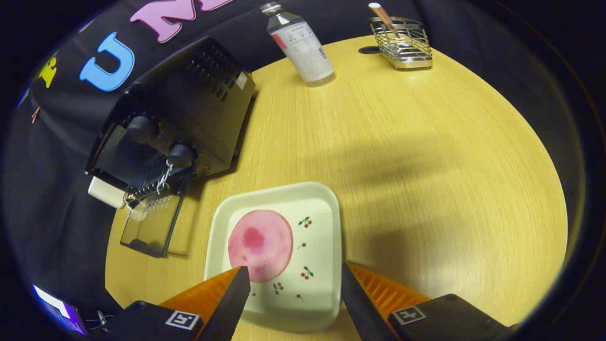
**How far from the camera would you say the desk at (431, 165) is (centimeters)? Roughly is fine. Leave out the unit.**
16

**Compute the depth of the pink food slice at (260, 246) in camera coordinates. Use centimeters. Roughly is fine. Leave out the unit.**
19

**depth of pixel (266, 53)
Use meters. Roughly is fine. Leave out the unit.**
0.56

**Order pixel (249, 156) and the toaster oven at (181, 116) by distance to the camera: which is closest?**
toaster oven at (181, 116)

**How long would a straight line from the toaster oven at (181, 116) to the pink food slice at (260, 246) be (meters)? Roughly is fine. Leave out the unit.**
0.19

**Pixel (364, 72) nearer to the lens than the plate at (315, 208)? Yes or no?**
No

